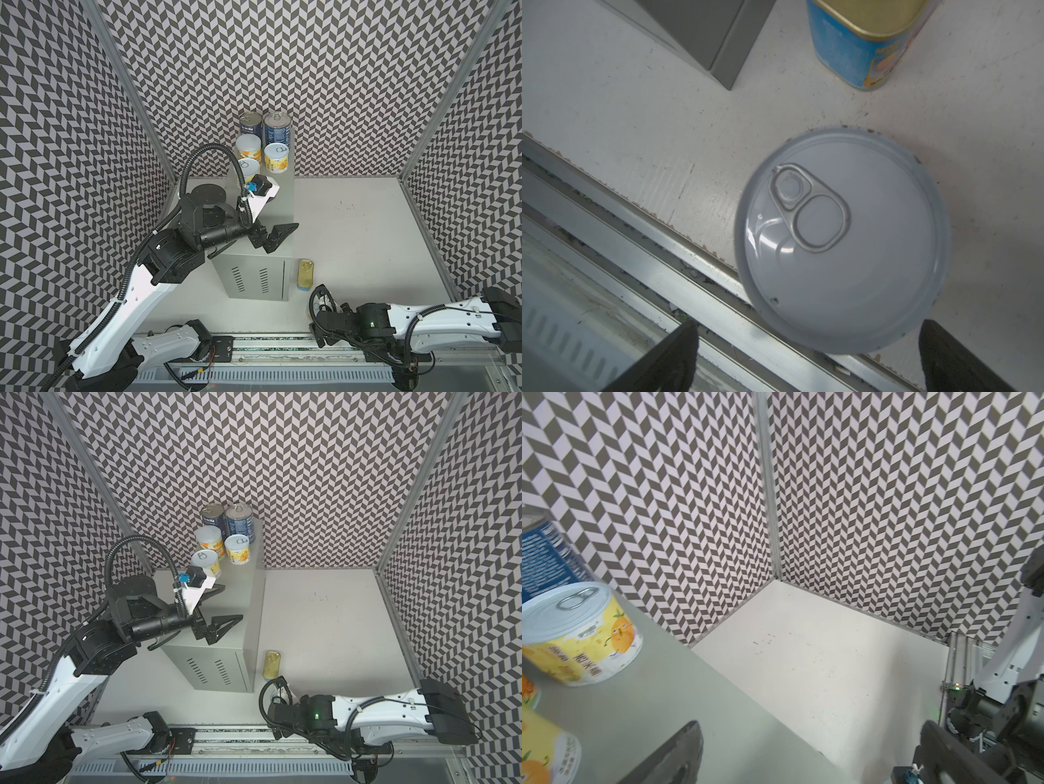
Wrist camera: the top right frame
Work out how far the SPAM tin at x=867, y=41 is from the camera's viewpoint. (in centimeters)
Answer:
8.5 cm
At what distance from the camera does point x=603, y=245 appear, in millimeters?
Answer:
175 mm
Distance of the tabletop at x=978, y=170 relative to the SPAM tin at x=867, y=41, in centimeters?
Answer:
10.1 cm
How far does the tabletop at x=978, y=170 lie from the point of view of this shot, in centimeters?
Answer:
12.0 cm
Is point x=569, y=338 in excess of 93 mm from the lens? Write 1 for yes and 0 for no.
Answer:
1
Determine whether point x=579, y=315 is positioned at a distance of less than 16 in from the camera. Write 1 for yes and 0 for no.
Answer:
1
